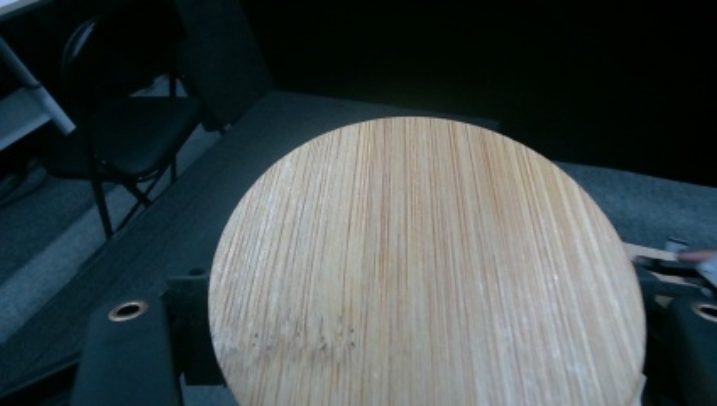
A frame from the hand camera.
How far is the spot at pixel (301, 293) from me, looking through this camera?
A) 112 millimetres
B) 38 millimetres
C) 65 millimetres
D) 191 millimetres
C) 65 millimetres
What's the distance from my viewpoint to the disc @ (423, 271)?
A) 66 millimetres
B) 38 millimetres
A) 66 millimetres
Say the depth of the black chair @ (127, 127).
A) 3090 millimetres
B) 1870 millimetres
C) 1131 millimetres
C) 1131 millimetres
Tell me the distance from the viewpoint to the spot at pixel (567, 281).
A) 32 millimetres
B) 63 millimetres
B) 63 millimetres
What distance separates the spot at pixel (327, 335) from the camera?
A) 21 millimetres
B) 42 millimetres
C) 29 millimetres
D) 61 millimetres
D) 61 millimetres
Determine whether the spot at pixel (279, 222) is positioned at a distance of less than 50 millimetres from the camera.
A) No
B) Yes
A) No
